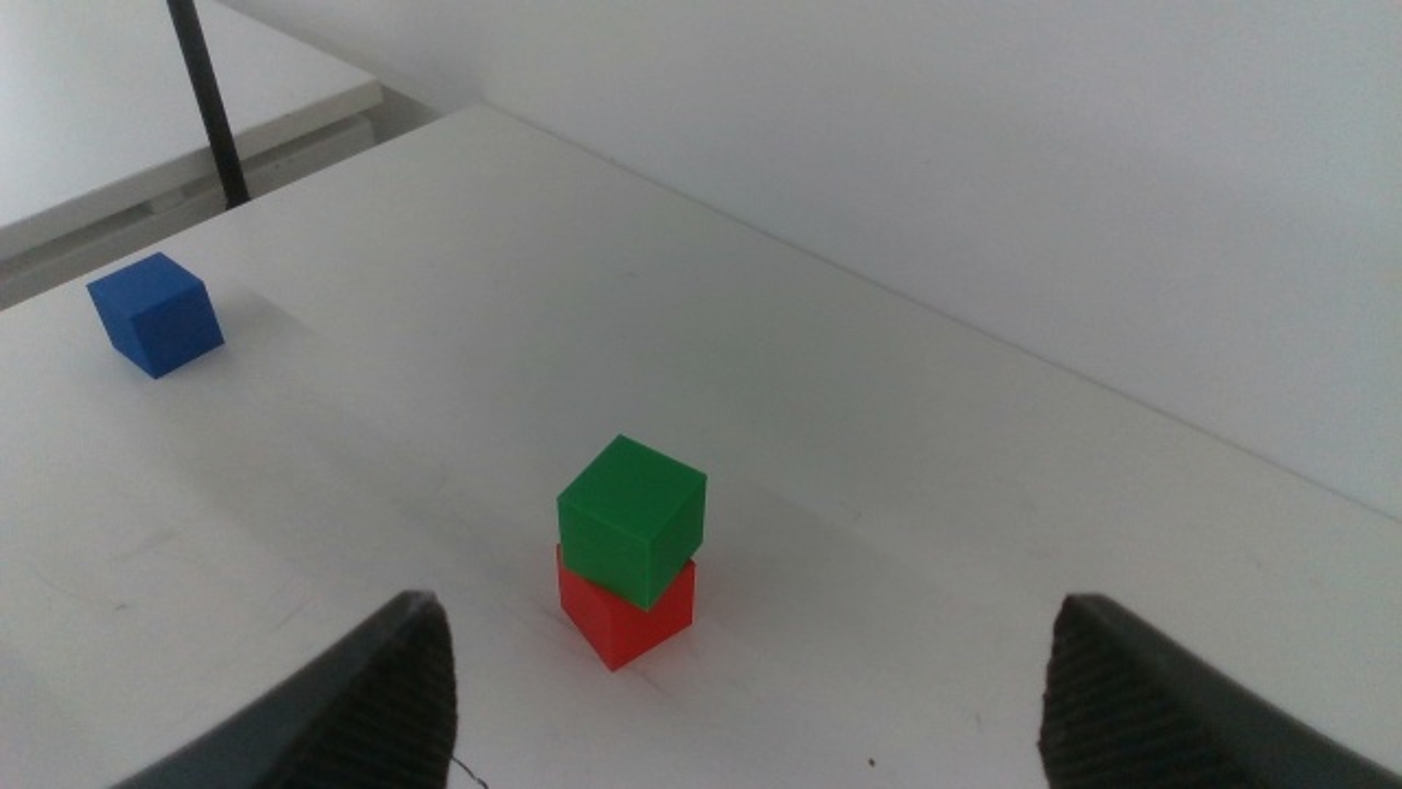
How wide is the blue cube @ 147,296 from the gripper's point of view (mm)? about 69mm
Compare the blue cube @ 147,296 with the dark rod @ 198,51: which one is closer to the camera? the blue cube
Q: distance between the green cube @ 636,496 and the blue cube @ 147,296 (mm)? about 371mm
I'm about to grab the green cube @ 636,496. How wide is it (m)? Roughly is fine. about 0.07m
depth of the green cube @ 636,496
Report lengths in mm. about 451mm
